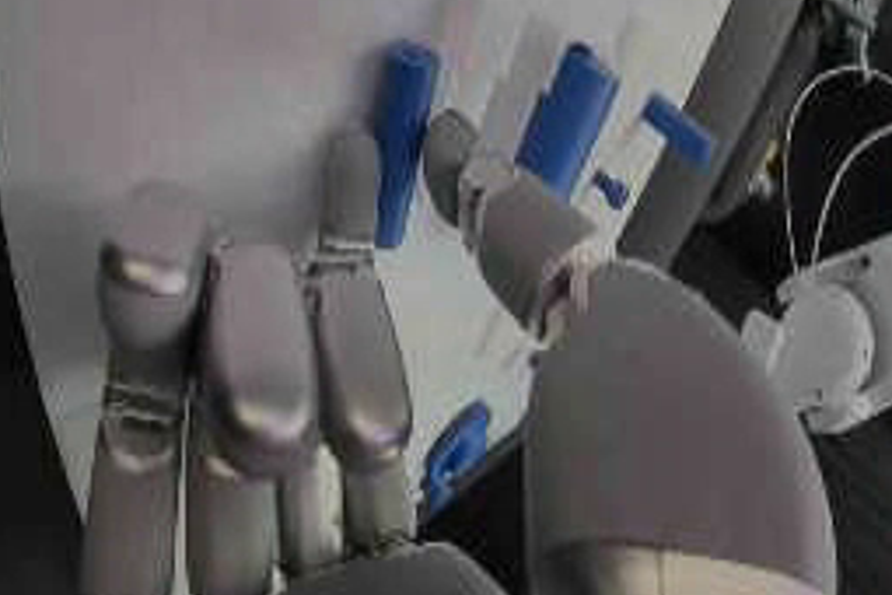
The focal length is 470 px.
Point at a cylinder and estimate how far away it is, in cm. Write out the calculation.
Position in the image: (561, 113)
Endpoints: (536, 105), (599, 134)
Size in pixels = sqrt((599 - 536)^2 + (134 - 105)^2) = 69 px
Actual size ≈ 2.4 cm
Distance = focal length * actual size / size in pixels = 470 * 2.4 / 69 = 16.3 cm
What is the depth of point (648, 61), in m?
0.223
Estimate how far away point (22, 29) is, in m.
0.064
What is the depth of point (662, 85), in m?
0.254
